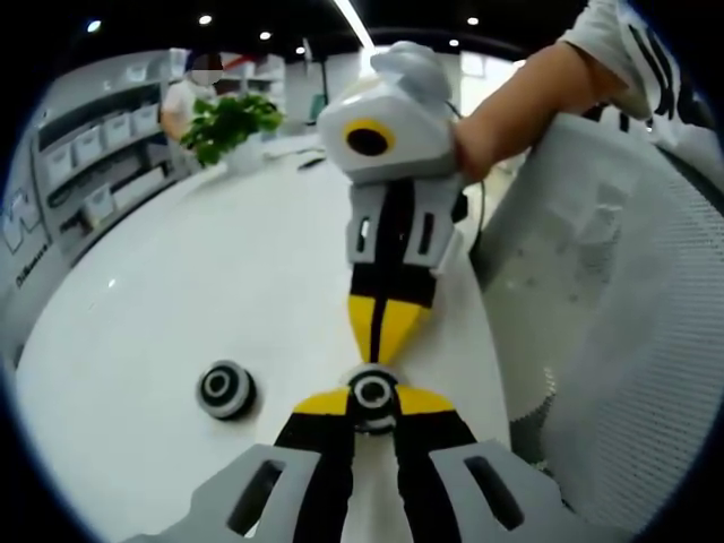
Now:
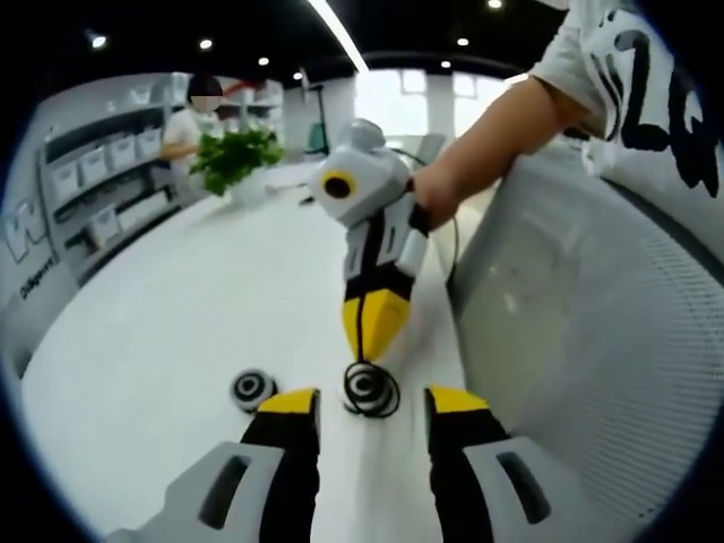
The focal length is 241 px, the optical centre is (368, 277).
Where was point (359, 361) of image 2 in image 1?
[370, 360]
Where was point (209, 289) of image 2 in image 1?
[190, 260]
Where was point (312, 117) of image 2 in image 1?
[315, 88]
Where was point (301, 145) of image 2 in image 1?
[302, 117]
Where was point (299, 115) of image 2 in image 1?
[301, 88]
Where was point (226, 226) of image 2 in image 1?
[218, 194]
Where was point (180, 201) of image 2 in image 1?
[176, 176]
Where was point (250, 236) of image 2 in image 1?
[241, 203]
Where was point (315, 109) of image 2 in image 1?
[317, 80]
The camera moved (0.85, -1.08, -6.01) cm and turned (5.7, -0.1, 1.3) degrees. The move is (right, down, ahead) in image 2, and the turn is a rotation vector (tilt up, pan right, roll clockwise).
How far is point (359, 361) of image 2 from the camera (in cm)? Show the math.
Match in image 1: (370, 360)
Lens distortion: small
Corrected for the turn = (370, 360) rotated by (-5.7, 0.1, -1.3) degrees = (373, 388)
Disparity in y = 388 − 361 = 27 px
Pixels from centre = 388 − 277 = 111 px
Depth = (focal length × move down − pixels from centre × move ahead) ÷ disparity = (241 × (-1.08) − 111 × (-6.01)) ÷ 27 = (-260.28 − (-667.11)) ÷ 27 = 406.83 ÷ 27 = 15.1 cm
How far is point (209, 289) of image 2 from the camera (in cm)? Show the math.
Match in image 1: (190, 260)
Lens distortion: too large to triangulate
Estimated depth ≈ 33.6 cm
